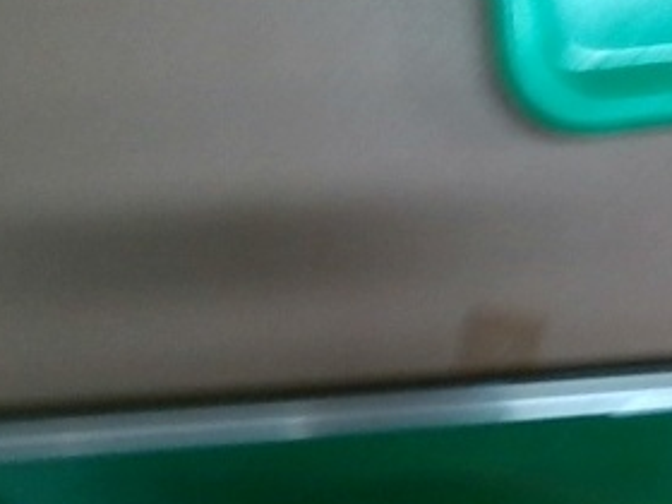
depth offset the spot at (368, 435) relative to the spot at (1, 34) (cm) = -5.5
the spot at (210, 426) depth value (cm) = 27.0
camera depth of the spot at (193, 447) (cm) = 26.9
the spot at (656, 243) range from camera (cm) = 31.8
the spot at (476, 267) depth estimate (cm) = 32.4
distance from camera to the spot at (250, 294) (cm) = 33.0
